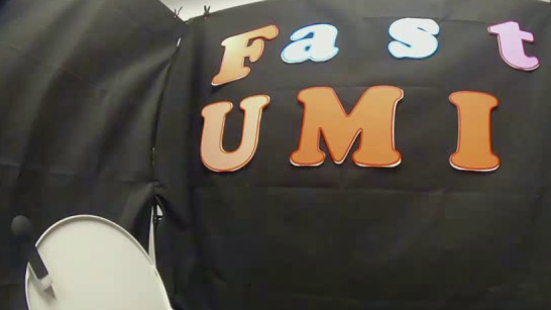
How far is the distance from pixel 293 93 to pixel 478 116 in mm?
685

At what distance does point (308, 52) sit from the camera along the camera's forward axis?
4.165 ft

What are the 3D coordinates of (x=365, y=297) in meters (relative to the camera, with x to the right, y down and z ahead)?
(0.274, 0.535, 0.944)

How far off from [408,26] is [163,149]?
1190mm

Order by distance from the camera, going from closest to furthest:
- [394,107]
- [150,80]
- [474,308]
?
[474,308]
[394,107]
[150,80]

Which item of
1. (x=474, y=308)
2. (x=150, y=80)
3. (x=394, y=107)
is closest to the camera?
(x=474, y=308)

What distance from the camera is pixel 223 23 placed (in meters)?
1.57

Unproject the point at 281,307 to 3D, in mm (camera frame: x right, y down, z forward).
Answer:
(-17, 633, 1097)

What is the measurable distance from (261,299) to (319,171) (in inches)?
23.67

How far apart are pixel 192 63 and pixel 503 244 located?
160.5 centimetres

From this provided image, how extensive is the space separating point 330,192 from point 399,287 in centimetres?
42.9

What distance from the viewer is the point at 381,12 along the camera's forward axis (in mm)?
1159

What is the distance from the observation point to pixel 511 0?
93.1 centimetres

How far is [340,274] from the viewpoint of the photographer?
1.00m

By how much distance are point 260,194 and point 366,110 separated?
20.31 inches

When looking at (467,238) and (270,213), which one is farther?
(270,213)

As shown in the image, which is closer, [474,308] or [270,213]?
[474,308]

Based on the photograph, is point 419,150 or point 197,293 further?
point 197,293

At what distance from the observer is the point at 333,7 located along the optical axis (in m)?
1.27

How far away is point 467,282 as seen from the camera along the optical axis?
79.5 cm

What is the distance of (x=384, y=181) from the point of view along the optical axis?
1001mm

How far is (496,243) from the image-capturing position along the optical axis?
0.78 meters

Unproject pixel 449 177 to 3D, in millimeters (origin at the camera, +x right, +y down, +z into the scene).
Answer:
(536, 69, 905)
